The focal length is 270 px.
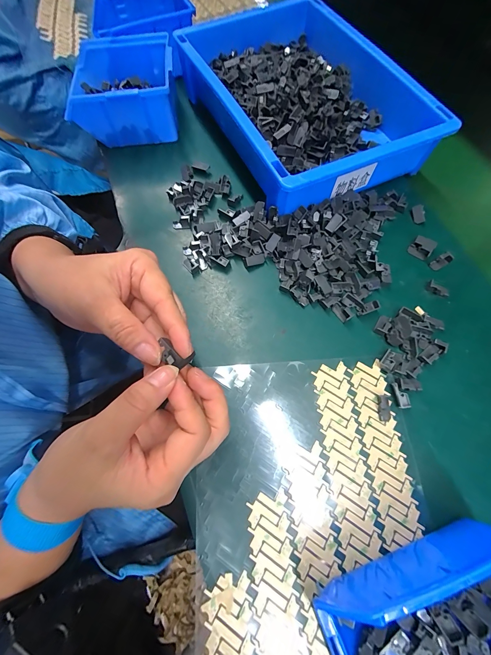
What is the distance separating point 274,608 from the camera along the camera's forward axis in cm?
19.5

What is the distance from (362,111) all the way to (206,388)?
408 millimetres

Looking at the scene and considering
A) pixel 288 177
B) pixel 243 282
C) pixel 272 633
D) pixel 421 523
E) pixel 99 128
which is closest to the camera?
pixel 272 633

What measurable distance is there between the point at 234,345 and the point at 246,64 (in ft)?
1.193

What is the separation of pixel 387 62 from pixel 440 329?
31.4 cm

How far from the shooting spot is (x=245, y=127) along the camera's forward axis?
0.281 m

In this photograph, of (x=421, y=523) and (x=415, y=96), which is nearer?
(x=421, y=523)

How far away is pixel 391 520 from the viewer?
0.214m

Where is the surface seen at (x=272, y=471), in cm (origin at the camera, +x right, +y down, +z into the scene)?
(2.2, 12.0, 22.9)

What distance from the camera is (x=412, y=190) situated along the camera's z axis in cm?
34.4

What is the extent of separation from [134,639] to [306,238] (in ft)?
2.127

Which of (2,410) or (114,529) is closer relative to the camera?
(2,410)

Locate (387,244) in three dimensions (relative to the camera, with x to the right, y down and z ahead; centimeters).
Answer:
(16.5, -9.7, 31.9)

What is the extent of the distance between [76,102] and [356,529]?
0.502m

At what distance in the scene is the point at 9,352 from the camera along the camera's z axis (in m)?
0.207

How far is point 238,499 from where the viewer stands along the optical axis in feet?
0.729

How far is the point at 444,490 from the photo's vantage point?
0.220 meters

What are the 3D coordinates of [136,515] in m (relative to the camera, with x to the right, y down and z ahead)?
(-0.135, 0.232, 0.341)

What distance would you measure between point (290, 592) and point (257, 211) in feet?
1.117

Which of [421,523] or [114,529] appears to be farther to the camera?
[114,529]

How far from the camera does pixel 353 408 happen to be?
0.246 m

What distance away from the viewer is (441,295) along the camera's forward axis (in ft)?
0.931

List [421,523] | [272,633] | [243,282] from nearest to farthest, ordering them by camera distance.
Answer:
[272,633] < [421,523] < [243,282]
